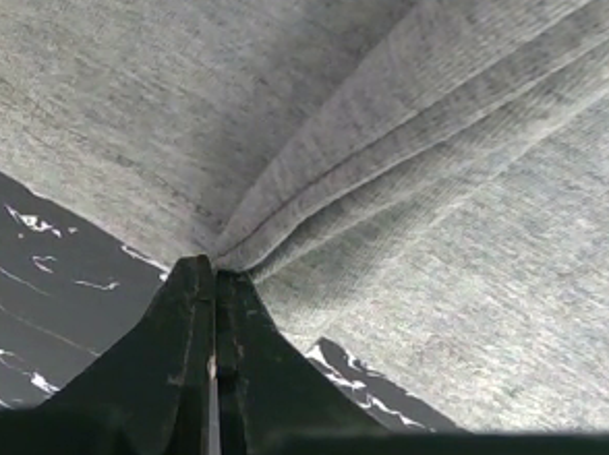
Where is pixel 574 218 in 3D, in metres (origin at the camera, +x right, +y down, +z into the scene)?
(0.042, -0.002, 0.132)

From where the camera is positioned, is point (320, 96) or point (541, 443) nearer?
point (541, 443)

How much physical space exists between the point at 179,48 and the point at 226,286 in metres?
0.038

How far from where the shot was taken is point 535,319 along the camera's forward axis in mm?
155

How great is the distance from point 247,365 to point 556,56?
2.18 inches

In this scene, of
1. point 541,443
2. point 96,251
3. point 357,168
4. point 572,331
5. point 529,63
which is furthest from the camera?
point 96,251

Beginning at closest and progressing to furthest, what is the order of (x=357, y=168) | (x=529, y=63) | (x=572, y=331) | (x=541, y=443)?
1. (x=541, y=443)
2. (x=529, y=63)
3. (x=357, y=168)
4. (x=572, y=331)

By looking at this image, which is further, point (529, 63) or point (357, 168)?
point (357, 168)

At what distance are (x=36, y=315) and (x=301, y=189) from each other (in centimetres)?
11.4

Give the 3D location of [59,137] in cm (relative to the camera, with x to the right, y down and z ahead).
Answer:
(-4.7, -1.7, 15.1)

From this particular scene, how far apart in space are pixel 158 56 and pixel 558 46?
0.196 feet

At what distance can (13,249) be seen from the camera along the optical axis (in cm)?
19.1

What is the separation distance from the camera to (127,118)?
5.56 inches

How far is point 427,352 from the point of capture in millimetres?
174

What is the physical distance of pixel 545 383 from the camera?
170mm

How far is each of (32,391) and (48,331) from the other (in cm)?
5.5

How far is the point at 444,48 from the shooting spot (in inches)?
4.30

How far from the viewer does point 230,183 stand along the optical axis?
148 mm

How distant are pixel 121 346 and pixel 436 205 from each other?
0.195ft

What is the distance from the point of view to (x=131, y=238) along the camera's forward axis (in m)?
0.172

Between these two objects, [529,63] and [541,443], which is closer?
[541,443]

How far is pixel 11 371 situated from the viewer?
0.257m

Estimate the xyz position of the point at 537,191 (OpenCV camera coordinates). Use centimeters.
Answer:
(3.6, -0.6, 12.9)
